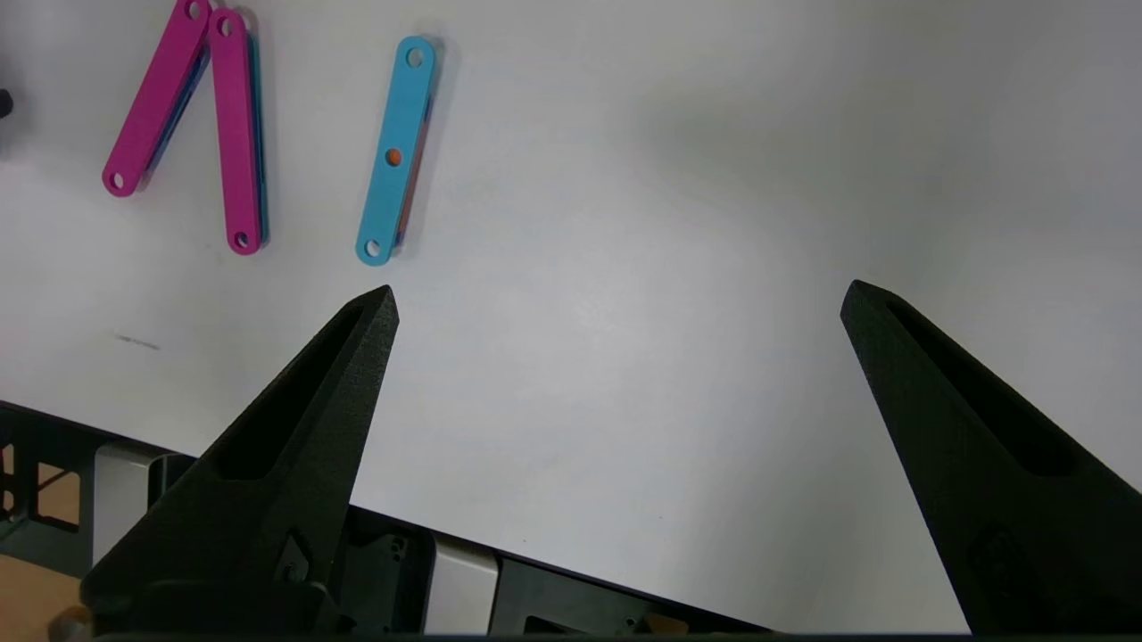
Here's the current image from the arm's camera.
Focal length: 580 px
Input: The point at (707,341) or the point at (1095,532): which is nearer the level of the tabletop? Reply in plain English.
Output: The one that's lower is the point at (707,341).
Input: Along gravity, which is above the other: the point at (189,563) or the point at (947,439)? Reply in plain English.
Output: The one that's higher is the point at (189,563).
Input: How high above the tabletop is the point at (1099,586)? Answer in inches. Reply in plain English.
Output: Measured up from the tabletop, the point at (1099,586) is at 9.3 in.
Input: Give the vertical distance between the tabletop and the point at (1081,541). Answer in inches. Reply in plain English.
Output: Relative to the tabletop, the height of the point at (1081,541) is 9.2 in.
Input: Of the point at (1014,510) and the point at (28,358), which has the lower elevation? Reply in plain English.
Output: Of the point at (1014,510) and the point at (28,358), the point at (28,358) is lower.
